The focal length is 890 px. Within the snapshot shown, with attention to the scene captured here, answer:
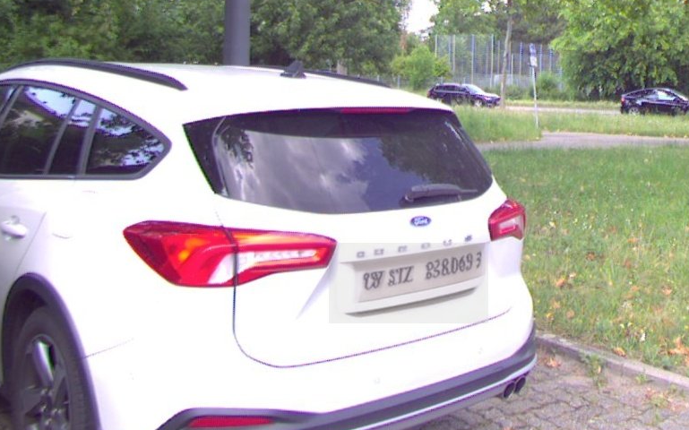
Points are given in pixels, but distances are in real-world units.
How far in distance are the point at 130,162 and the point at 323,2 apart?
23037 mm

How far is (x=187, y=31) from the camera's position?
24.6 meters

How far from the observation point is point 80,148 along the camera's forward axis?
11.5ft

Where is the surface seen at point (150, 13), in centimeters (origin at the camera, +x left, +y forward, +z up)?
(458, 2143, 460)

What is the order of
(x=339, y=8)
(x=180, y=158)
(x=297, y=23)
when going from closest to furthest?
(x=180, y=158), (x=297, y=23), (x=339, y=8)

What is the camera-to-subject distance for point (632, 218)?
8.17 meters

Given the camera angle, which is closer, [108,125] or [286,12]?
[108,125]

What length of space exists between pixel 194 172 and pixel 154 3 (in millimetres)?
20529

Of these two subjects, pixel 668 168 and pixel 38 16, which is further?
pixel 38 16

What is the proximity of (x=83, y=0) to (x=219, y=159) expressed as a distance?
2237 centimetres

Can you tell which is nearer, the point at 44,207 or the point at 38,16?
the point at 44,207

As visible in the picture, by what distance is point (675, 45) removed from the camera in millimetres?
60513

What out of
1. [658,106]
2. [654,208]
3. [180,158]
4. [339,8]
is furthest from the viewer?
[658,106]

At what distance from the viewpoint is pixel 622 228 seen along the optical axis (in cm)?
768

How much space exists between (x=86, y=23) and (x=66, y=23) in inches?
32.6

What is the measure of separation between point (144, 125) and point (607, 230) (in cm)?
535

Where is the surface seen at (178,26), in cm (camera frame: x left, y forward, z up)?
(487, 2665, 539)

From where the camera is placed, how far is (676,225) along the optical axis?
7.92m

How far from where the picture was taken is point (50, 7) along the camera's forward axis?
2325cm

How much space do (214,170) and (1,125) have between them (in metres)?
1.66

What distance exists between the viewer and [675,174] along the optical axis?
11638mm

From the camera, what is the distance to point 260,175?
3.00 m

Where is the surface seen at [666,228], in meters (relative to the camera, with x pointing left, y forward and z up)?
(-2.75, 7.44, -0.13)
